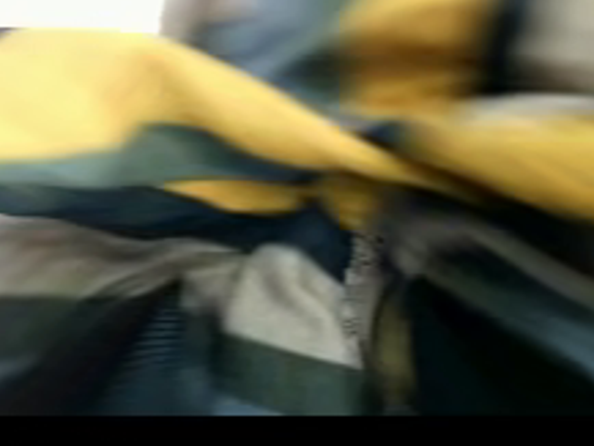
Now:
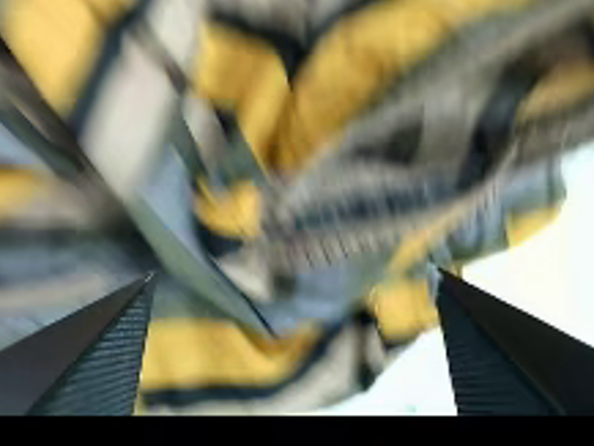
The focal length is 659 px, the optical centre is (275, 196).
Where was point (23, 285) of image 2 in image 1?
out of view
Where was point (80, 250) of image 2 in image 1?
out of view
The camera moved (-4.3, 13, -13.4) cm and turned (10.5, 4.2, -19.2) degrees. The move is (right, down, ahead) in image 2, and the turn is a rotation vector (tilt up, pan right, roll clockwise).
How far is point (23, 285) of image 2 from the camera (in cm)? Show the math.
Same point in image 1: out of view, so can't triangulate
Depth by eye: about 29.5 cm
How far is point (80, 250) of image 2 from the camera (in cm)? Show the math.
Same point in image 1: out of view, so can't triangulate
Depth by eye: about 30.1 cm
